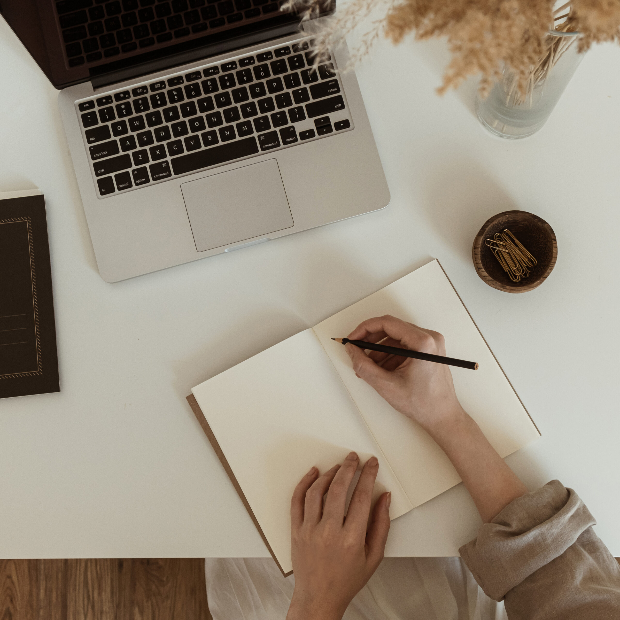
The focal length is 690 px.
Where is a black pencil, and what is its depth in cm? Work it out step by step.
Pixel: (410, 352)
Edge pixels: (331, 339), (476, 366)
Size in the image = sqrt((476 - 331)^2 + (366 - 339)^2) = 147 px
Physical size: about 14.4 cm
Depth = focal length * physical size / size in the image = 690 * 14.4 / 147 = 67.6 cm
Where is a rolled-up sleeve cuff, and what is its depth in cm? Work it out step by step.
Pixel: (526, 538)
Edge pixels: (475, 577), (578, 497)
Size in the image = sqrt((578 - 475)^2 + (577 - 497)^2) = 130 px
Physical size: about 12.4 cm
Depth = focal length * physical size / size in the image = 690 * 12.4 / 130 = 65.8 cm
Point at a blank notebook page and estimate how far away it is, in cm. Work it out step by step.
Pixel: (470, 385)
Edge pixels: (391, 284), (459, 480)
Size in the image = sqrt((459 - 391)^2 + (480 - 284)^2) = 207 px
Physical size: about 21.3 cm
Depth = focal length * physical size / size in the image = 690 * 21.3 / 207 = 71.0 cm
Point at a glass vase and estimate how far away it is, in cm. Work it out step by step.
Pixel: (537, 91)
Edge pixels: (490, 131), (578, 33)
Size in the image = sqrt((578 - 490)^2 + (131 - 33)^2) = 132 px
Physical size: about 12.9 cm
Depth = focal length * physical size / size in the image = 690 * 12.9 / 132 = 67.4 cm
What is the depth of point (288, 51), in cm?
71.8
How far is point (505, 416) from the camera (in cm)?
70.0
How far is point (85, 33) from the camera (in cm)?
70.3
